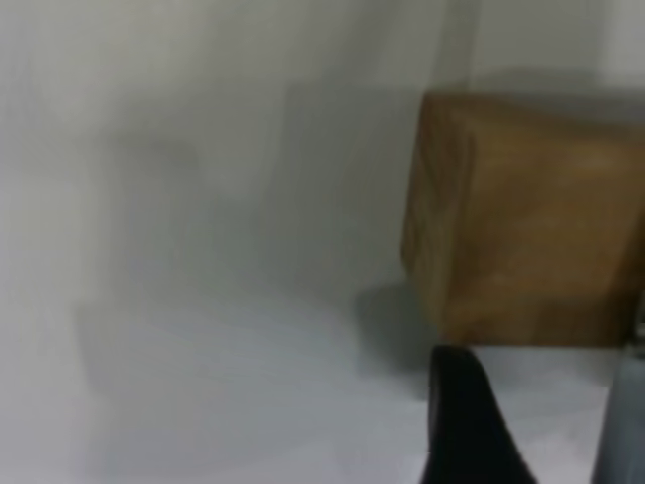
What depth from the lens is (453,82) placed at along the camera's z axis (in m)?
0.129

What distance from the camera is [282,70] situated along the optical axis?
0.123 metres

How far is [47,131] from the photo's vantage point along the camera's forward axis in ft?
0.404

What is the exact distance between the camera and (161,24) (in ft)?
0.386

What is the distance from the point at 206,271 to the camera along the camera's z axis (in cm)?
13.7

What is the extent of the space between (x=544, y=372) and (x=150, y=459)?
101mm

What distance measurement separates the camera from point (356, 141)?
0.129m

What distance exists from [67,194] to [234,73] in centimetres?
4.3

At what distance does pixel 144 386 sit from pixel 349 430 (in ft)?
0.169

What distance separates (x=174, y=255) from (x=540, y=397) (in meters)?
0.097

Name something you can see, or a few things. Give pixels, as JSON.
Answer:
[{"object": "spoon handle", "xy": [625, 404]}]

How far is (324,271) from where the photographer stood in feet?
0.459

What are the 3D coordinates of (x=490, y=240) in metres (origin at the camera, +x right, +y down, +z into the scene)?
(0.029, -0.002, 0.112)

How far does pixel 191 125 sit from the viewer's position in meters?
0.125

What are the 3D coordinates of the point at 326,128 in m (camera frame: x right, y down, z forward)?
(-0.001, -0.025, 0.128)
